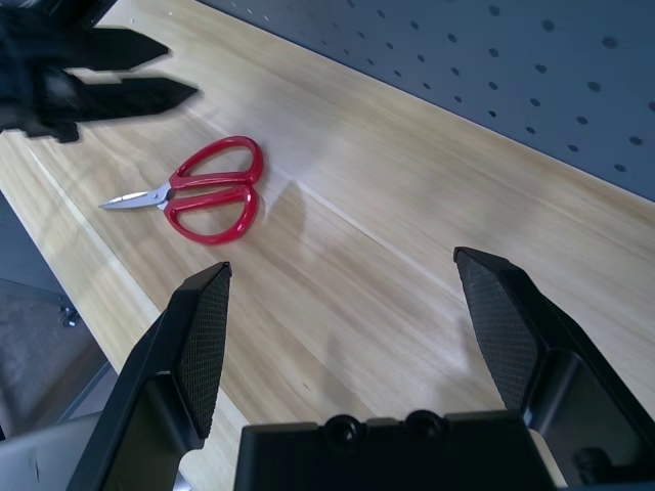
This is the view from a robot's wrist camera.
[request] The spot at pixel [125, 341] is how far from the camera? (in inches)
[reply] From where the picture was taken, the spot at pixel [125, 341] is about 11.4 inches away.
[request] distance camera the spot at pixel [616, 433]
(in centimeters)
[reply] From the lens, the spot at pixel [616, 433] is about 6.6 centimeters away.
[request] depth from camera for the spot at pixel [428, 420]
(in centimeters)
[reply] From the lens, the spot at pixel [428, 420] is about 6.5 centimeters away.
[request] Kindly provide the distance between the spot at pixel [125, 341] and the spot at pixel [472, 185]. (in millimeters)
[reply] Measured point to point, the spot at pixel [125, 341] and the spot at pixel [472, 185] are 262 millimeters apart.
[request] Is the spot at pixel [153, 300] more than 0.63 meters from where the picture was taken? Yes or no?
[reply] no
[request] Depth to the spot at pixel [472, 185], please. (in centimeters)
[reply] In camera coordinates, the spot at pixel [472, 185] has a depth of 25.0 centimeters.
